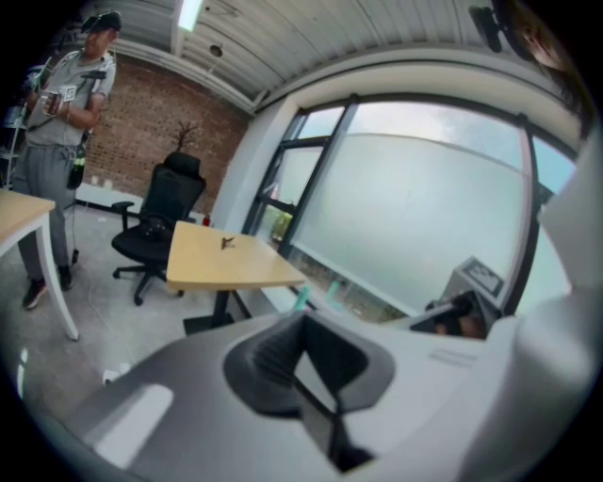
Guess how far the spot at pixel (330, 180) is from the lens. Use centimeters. It's roughly 130.7 cm from the lens.
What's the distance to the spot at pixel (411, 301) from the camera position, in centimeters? Roughly 75.7 cm.
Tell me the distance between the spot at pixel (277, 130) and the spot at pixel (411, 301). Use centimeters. 246.0 cm
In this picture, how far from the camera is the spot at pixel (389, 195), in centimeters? About 94.0 cm.
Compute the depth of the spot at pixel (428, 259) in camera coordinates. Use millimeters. The camera is 732 mm from the spot at pixel (428, 259).
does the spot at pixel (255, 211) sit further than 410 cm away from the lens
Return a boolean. False
